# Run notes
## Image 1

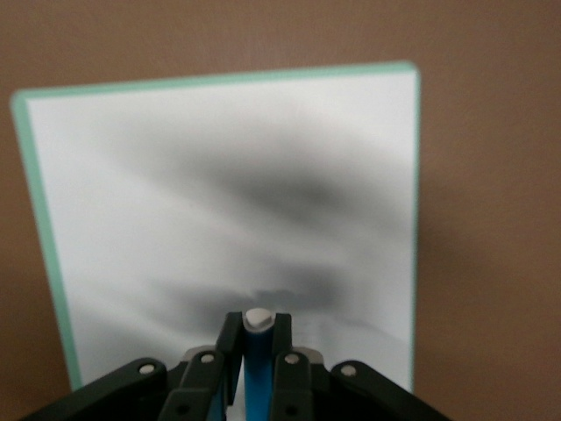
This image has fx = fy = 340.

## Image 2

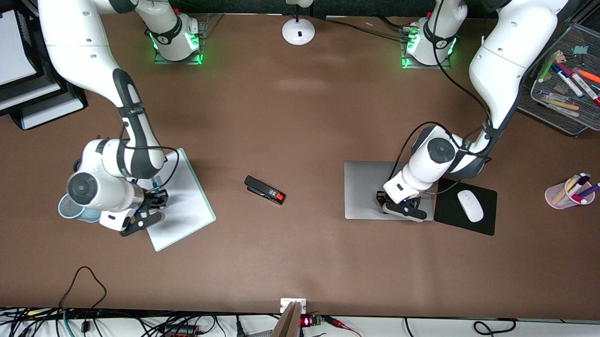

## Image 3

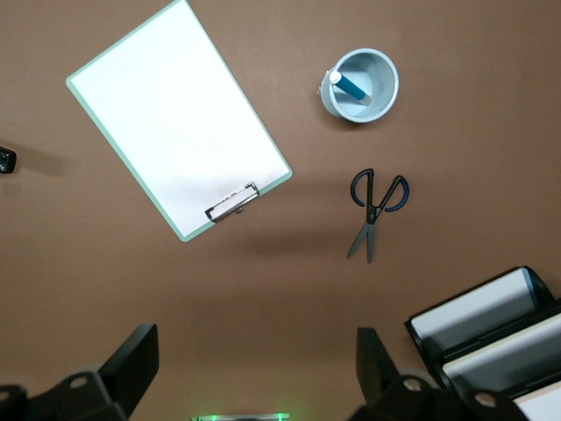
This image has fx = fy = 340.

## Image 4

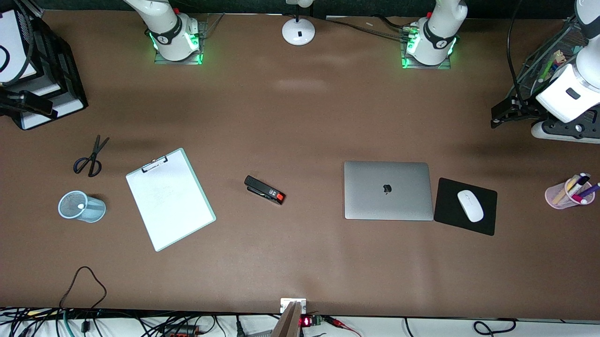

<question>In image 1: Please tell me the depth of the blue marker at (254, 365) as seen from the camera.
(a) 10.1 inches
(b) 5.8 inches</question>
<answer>(b) 5.8 inches</answer>
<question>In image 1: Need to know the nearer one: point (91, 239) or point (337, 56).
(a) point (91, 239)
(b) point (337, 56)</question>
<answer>(b) point (337, 56)</answer>
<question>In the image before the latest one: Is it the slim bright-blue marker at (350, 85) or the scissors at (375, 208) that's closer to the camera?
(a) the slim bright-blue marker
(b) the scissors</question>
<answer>(a) the slim bright-blue marker</answer>
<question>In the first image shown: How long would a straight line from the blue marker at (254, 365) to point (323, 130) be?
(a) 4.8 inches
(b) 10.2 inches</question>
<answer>(a) 4.8 inches</answer>
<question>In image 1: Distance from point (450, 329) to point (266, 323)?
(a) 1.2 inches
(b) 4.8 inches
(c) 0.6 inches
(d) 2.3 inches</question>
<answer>(b) 4.8 inches</answer>
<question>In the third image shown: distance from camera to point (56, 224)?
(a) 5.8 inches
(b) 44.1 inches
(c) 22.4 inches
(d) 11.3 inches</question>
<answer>(c) 22.4 inches</answer>
